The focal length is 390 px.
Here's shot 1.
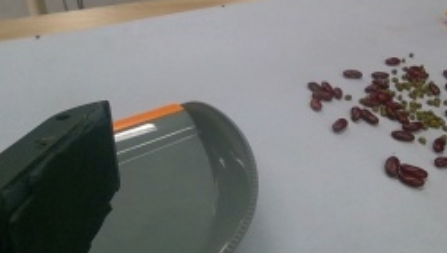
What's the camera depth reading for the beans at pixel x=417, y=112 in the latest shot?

29.3 centimetres

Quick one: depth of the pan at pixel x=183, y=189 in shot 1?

22.7 centimetres

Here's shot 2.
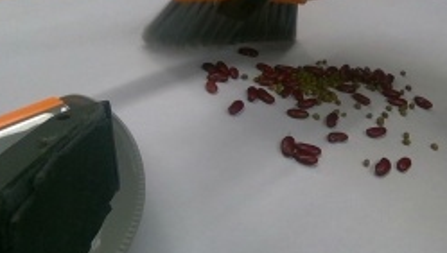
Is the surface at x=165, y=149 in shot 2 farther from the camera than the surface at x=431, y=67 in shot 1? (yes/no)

no

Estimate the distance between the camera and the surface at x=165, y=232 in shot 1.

20.4 centimetres

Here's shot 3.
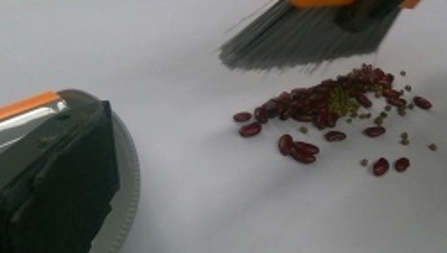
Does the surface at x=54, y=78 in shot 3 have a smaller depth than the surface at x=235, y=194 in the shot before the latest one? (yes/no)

no

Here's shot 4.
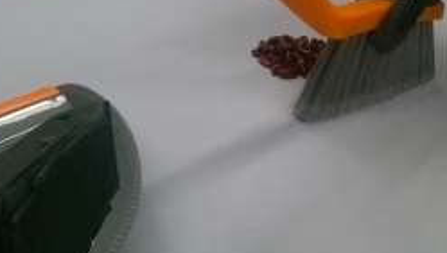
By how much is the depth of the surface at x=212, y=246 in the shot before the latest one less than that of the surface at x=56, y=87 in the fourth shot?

5.7 centimetres

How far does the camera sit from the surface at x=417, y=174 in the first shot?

23.5 centimetres

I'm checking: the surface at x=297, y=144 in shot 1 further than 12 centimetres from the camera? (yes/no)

yes

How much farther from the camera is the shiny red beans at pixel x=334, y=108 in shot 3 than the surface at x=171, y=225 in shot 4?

9.3 centimetres

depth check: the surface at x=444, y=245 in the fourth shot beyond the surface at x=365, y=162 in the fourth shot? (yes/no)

no

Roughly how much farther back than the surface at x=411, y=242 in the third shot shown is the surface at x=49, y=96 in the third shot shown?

5.3 centimetres

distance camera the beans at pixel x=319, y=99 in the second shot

30.2 centimetres

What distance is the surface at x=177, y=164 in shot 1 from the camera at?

24.1 centimetres

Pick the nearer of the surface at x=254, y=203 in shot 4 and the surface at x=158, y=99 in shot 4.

the surface at x=254, y=203 in shot 4

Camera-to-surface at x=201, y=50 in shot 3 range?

33.5 centimetres

